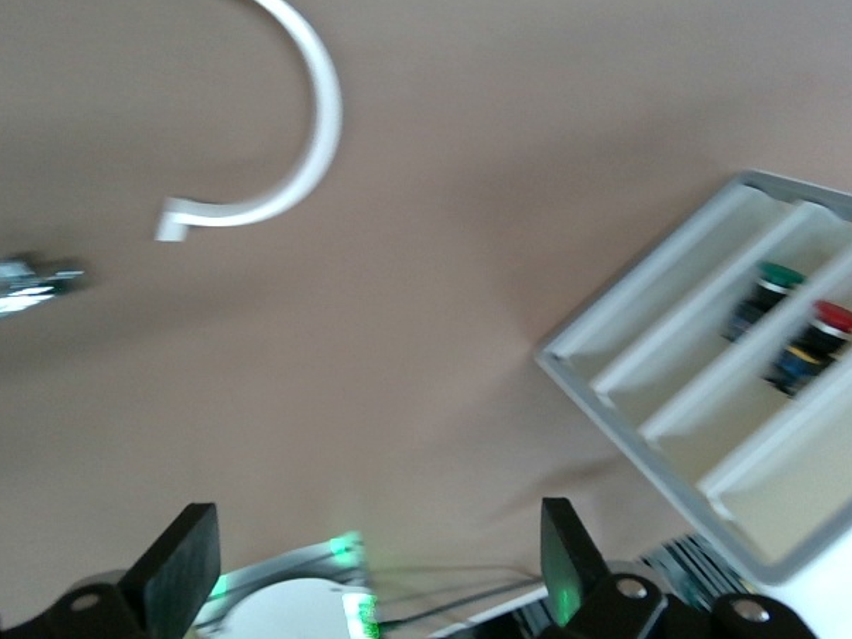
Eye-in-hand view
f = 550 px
Which half of the photo, left or right, would you crop off to get rid of the button at <824, 338>? Right
Is the horizontal gap from the button at <824, 338> to the left edge bigger than half the image width? Yes
Cutting the print down the middle and keeping only the right piece, would you still have most of the drawer at <711, 386>? Yes
